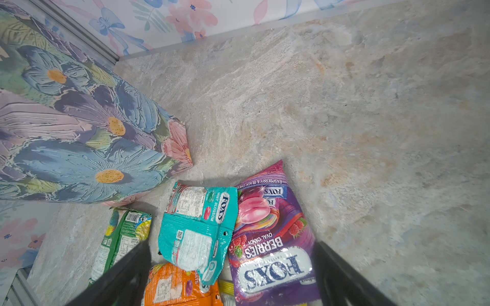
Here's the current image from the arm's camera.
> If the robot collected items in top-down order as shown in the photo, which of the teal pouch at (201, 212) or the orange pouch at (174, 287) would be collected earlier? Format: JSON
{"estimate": "the teal pouch"}
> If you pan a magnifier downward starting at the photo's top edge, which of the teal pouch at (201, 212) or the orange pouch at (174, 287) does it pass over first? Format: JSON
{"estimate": "the teal pouch"}
